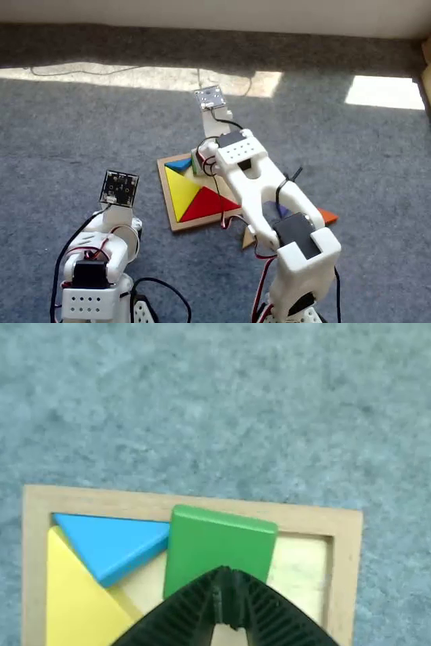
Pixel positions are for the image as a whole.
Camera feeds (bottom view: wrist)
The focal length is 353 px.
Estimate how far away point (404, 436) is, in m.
0.13
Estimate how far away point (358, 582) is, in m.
0.13
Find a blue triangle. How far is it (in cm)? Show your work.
Pixel: (111, 542)
Edges: (105, 587), (111, 517)
Apparent size = √((111 - 105)² + (587 - 517)²) = 70 px
Physical size ≈ 2.5 cm
Distance = focal length · physical size / apparent size = 353 · 2.5 / 70 = 12.6 cm
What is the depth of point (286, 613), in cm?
10.1
